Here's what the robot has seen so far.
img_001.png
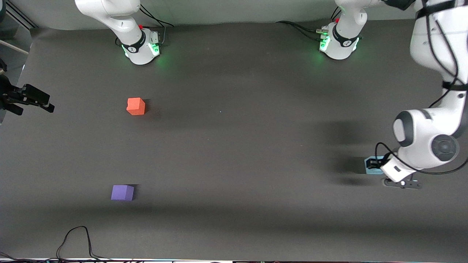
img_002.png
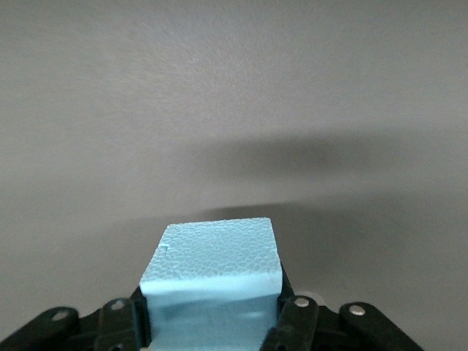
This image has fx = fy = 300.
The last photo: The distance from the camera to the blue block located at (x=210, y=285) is 12 cm.
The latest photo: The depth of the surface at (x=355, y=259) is 23 cm.
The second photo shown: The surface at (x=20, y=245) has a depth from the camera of 24 cm.
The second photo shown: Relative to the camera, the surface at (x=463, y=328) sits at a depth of 24 cm.
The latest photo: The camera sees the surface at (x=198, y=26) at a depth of 20 cm.
